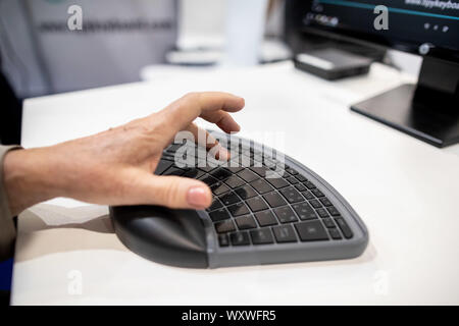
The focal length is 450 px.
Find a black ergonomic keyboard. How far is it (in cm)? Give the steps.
Position in the image: (245, 213)
Edges: (110, 211), (361, 221)
Span in the image = √((361 - 110)² + (221 - 211)²) = 251 px
Physical span ≈ 24.7 cm
Distance from the camera = focal length × physical span / span in the image = 450 × 24.7 / 251 = 44.3 cm
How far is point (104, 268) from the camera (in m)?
0.423
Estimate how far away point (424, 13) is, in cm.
61.6
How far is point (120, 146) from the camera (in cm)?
44.9
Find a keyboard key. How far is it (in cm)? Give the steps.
Position in the image: (311, 231)
Edges: (295, 227), (327, 234)
Span in the image = √((327 - 295)² + (234 - 227)²) = 33 px
Physical span ≈ 3.2 cm
Distance from the camera = focal length × physical span / span in the image = 450 × 3.2 / 33 = 43.6 cm
